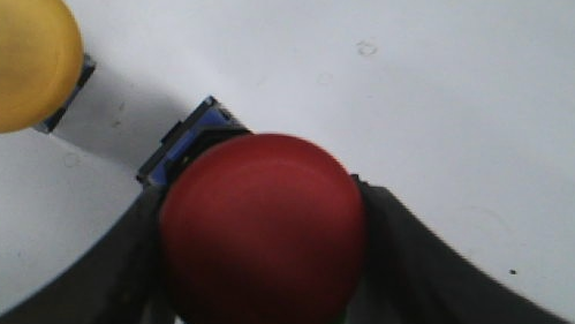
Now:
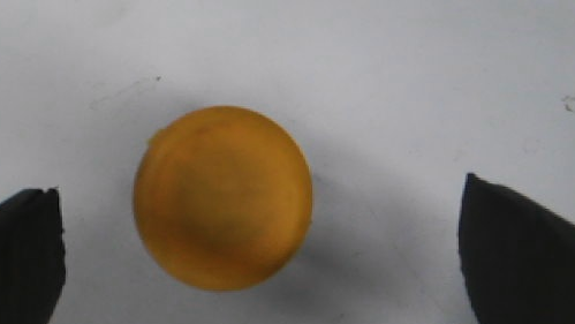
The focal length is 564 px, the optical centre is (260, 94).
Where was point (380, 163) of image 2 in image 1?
[191, 76]
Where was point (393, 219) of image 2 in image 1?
hidden
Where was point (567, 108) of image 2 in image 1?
[360, 52]
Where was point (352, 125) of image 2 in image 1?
[169, 39]
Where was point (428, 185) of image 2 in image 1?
[231, 101]
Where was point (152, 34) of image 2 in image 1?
out of view
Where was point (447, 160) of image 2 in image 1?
[251, 82]
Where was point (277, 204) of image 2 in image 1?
[44, 61]
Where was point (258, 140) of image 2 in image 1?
[34, 2]
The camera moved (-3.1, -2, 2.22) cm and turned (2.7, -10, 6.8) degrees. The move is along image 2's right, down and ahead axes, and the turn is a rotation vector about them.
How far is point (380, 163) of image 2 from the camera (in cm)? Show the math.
Match in image 1: (191, 76)
Lens distortion: small
Without the rotation = (191, 76) rotated by (-2.7, 10, -6.8) degrees = (290, 105)
Parallax in x = 290 - 380 = -90 px
Pixels from centre = 290 - 260 = 30 px
Depth = (focal length * move right - pixels from centre * move ahead) / parallax = (564 * (-3.1) - 30 * 2.22) / (-90) = (-1748.4 - 66.6) / (-90) = -1815 / (-90) = 20.2 cm
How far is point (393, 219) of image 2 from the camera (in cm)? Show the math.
Match in image 1: hidden, so can't triangulate
Estimated depth ~ 20.0 cm
